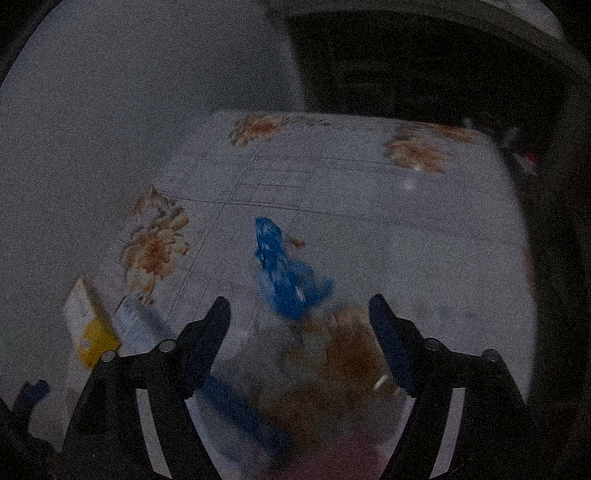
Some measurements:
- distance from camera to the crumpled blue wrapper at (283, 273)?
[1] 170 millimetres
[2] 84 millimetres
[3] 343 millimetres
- 1
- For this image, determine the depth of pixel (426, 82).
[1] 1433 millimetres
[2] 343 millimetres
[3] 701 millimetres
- 3
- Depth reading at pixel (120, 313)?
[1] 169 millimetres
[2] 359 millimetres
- 1
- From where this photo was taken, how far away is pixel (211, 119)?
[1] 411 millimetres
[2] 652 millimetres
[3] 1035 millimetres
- 1
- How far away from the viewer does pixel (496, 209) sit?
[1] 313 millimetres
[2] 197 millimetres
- 2
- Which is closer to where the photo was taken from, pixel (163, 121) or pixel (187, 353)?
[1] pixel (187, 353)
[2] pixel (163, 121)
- 1
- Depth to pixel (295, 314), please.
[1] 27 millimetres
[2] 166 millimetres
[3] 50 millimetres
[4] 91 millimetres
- 2
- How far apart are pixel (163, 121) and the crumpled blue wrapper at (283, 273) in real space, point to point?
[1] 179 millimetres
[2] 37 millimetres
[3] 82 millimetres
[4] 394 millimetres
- 4
